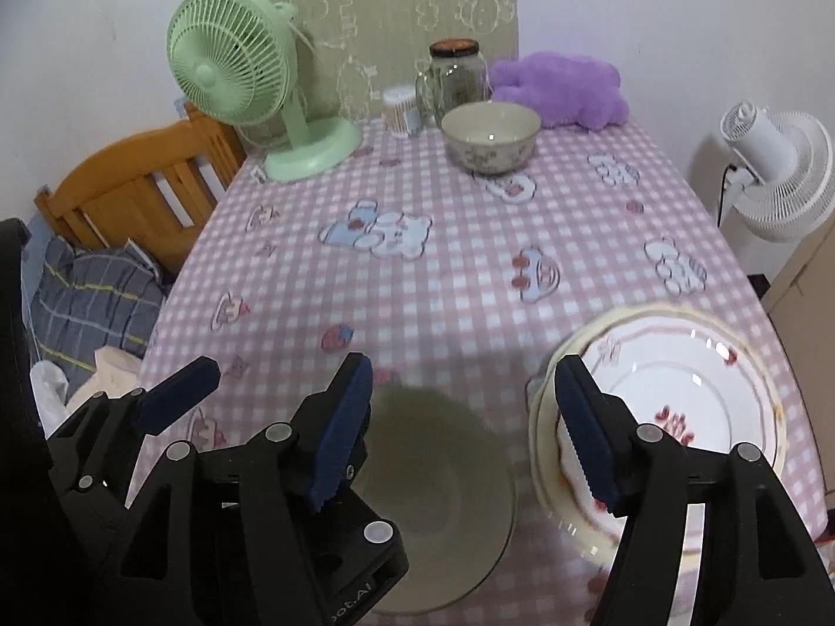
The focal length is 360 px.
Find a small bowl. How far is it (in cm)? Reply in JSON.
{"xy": [473, 125], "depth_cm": 45.5}
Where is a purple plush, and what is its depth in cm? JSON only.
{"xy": [568, 87], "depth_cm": 48.6}
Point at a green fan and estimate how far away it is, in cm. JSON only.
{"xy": [231, 45], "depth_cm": 28.7}
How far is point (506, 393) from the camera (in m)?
0.271
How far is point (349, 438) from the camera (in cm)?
8.9
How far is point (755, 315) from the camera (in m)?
0.288
